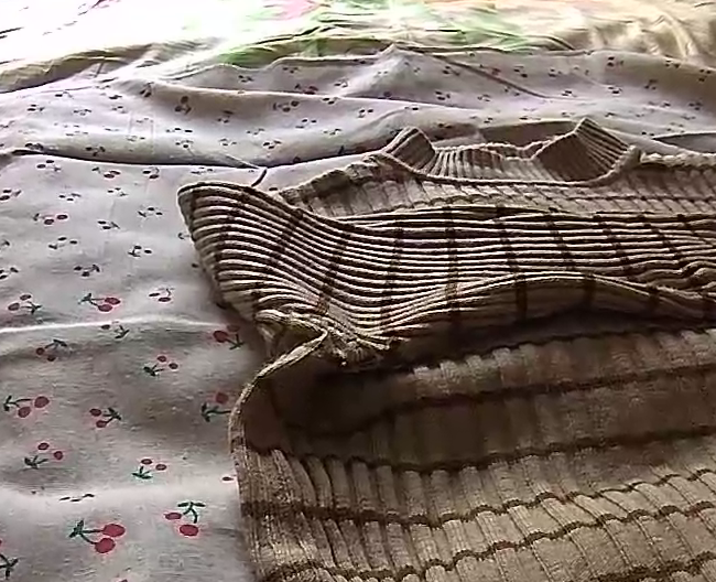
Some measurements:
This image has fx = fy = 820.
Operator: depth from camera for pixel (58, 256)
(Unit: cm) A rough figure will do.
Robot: Looks like 39 cm.
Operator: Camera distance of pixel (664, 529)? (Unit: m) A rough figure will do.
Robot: 0.24 m.
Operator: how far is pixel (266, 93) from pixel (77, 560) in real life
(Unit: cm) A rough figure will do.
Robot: Just about 43 cm.
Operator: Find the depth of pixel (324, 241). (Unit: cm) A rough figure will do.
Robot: About 38 cm from the camera.
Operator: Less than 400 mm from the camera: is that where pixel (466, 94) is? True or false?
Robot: false
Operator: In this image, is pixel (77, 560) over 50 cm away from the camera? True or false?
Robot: false
